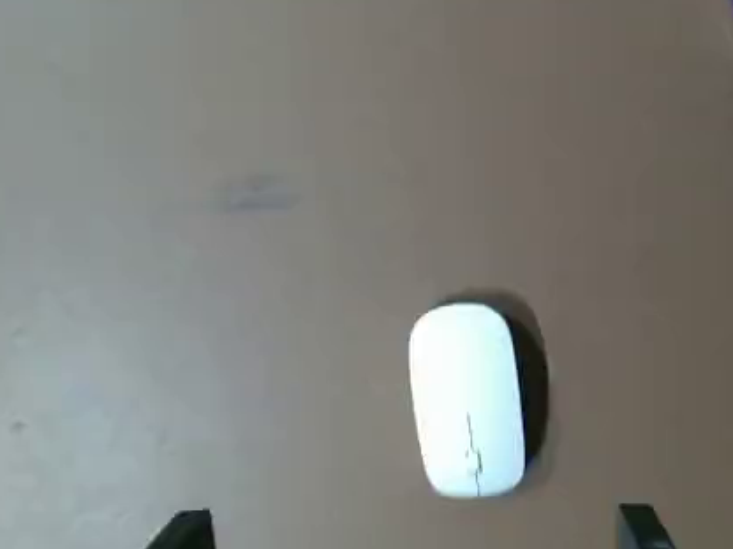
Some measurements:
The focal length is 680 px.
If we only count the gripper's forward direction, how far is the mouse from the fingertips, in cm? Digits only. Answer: 21.1
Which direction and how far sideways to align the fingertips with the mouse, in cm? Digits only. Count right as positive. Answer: 1.2
